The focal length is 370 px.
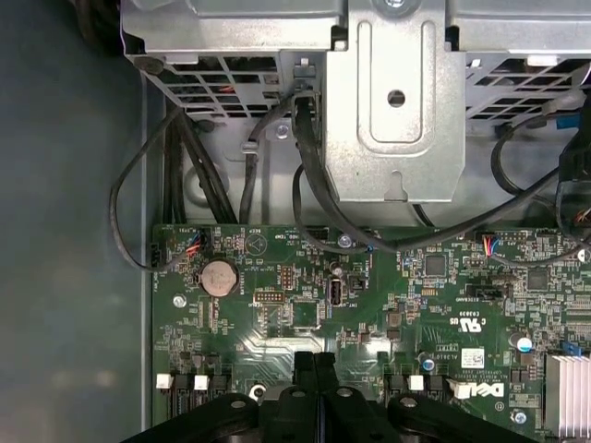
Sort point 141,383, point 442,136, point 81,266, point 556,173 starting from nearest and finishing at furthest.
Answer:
point 442,136
point 81,266
point 556,173
point 141,383

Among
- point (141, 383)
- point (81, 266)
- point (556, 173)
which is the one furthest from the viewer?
point (141, 383)

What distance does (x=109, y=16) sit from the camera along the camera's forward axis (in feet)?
0.445

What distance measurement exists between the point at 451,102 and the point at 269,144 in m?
0.119

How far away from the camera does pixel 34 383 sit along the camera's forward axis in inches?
4.73

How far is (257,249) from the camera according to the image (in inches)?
8.25

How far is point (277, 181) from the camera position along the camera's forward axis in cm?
22.3

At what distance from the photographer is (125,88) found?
0.181 metres

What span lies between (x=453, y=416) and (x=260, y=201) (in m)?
0.156

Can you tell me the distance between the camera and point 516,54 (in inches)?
5.09

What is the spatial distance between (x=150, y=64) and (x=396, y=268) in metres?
0.158

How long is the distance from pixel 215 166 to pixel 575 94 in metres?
0.189

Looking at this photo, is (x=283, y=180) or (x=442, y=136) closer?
(x=442, y=136)

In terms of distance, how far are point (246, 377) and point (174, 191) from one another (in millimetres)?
118

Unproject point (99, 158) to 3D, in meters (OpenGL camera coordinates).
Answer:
(-0.085, 0.030, -0.159)

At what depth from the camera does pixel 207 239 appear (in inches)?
8.22

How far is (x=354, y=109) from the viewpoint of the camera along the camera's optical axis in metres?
0.126

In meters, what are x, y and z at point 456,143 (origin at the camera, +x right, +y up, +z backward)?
(0.056, 0.028, -0.126)

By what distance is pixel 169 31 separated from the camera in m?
0.129

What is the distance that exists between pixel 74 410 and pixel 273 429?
10.0 centimetres

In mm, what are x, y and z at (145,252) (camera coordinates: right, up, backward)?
(-82, -15, -204)

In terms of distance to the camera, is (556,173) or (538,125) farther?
(538,125)

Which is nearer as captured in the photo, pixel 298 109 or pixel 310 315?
pixel 298 109
